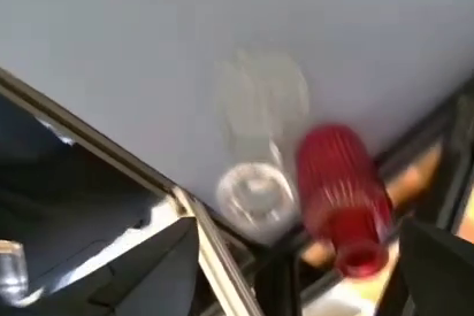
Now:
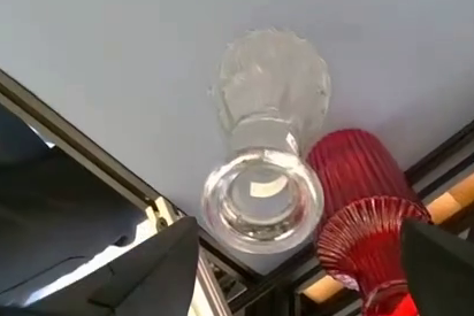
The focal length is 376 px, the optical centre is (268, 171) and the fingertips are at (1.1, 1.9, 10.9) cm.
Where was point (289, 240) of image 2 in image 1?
[282, 220]
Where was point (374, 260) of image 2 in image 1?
[344, 227]
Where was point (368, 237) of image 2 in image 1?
[340, 211]
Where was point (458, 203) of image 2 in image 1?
[413, 181]
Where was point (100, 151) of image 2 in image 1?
[123, 150]
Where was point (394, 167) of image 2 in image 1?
[363, 154]
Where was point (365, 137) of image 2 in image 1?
[341, 131]
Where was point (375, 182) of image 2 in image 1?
[345, 169]
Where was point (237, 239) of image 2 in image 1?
[243, 221]
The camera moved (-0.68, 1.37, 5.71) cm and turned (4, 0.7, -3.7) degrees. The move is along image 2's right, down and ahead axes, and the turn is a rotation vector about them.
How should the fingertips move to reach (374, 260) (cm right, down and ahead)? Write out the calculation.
In image 1: (344, 227)
Lens distortion: small
With the camera's turn undone = (344, 227) rotated by (-4, -0.7, 3.7) degrees = (336, 259)
Shift in x = 336 − 374 = -38 px
Pixels from centre = 336 − 268 = 68 px
Depth = (focal length × move right − pixels from centre × move ahead) ÷ shift = (376 × (-0.68) − 68 × 5.71) ÷ (-38) = (-255.68 − 388.28) ÷ (-38) = -643.96 ÷ (-38) = 16.9 cm
Right of the camera = (x − centre x) × depth ÷ focal length = (374 − 268) × 16.9 ÷ 376 = 4.8 cm
Down from the camera = (y − centre y) × depth ÷ focal length = (260 − 171) × 16.9 ÷ 376 = 4.0 cm
From the fingertips = (right, down, depth) − fingertips = (4.8, 4.0, 16.9) − (1.1, 1.9, 10.9) = (3.7, 2.1, 6.0) cm
Between the fingers? no
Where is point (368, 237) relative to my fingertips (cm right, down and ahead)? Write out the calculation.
In image 1: (340, 211)
Lens distortion: small
With the camera's turn undone = (340, 211) rotated by (-4, -0.7, 3.7) degrees = (332, 242)
Shift in x = 332 − 368 = -36 px
Pixels from centre = 332 − 268 = 64 px
Depth = (focal length × move right − pixels from centre × move ahead) ÷ shift = (376 × (-0.68) − 64 × 5.71) ÷ (-36) = (-255.68 − 365.44) ÷ (-36) = -621.12 ÷ (-36) = 17.3 cm
Right of the camera = (x − centre x) × depth ÷ focal length = (368 − 268) × 17.3 ÷ 376 = 4.6 cm
Down from the camera = (y − centre y) × depth ÷ focal length = (237 − 171) × 17.3 ÷ 376 = 3.0 cm
From the fingertips = (right, down, depth) − fingertips = (4.6, 3.0, 17.3) − (1.1, 1.9, 10.9) = (3.5, 1.1, 6.4) cm
Between the fingers? no
